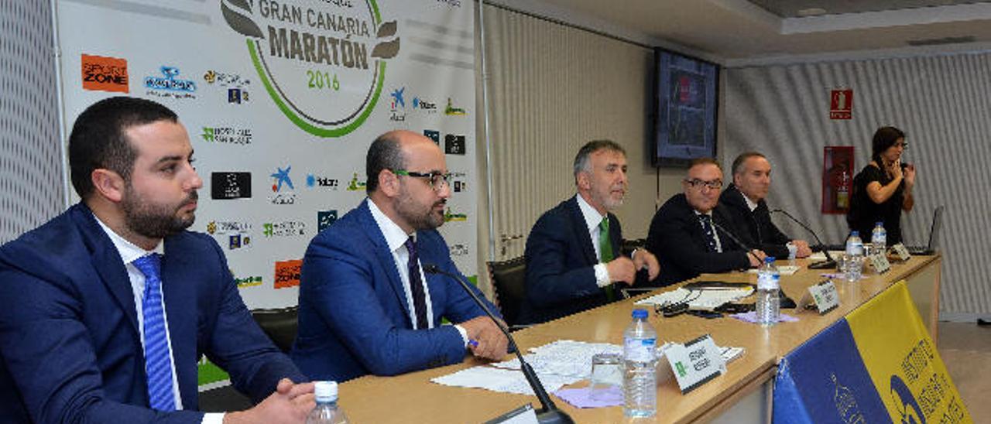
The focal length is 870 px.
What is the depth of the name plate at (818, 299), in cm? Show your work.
Endpoints: (802, 305), (839, 305)
Actual size ≈ 11.8 cm
Size in pixels = 839 - 802 = 37 px
Depth = focal length * actual size / size in pixels = 870 * 11.8 / 37 = 277.5 cm
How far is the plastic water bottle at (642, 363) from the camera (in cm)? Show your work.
Endpoints: (640, 307), (640, 419)
Actual size ≈ 21.6 cm
Size in pixels = 419 - 307 = 112 px
Depth = focal length * actual size / size in pixels = 870 * 21.6 / 112 = 167.8 cm
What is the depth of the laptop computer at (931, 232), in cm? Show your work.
Endpoints: (944, 206), (911, 253)
Actual size ≈ 31.9 cm
Size in pixels = sqrt((944 - 911)^2 + (253 - 206)^2) = 57 px
Depth = focal length * actual size / size in pixels = 870 * 31.9 / 57 = 486.9 cm
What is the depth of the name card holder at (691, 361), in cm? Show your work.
Endpoints: (672, 372), (721, 351)
Actual size ≈ 11.3 cm
Size in pixels = sqrt((721 - 672)^2 + (372 - 351)^2) = 53 px
Depth = focal length * actual size / size in pixels = 870 * 11.3 / 53 = 185.5 cm
